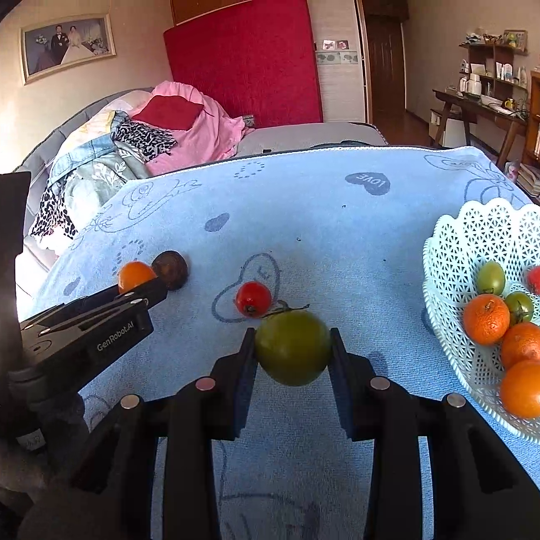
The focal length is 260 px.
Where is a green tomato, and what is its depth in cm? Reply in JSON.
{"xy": [292, 347], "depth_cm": 9.8}
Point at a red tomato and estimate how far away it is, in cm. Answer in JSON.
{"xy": [253, 298], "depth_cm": 19.5}
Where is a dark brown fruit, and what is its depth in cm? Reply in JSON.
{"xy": [170, 269], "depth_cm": 23.3}
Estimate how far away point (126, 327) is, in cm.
10.6
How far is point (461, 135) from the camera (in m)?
1.958
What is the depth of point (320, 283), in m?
0.222
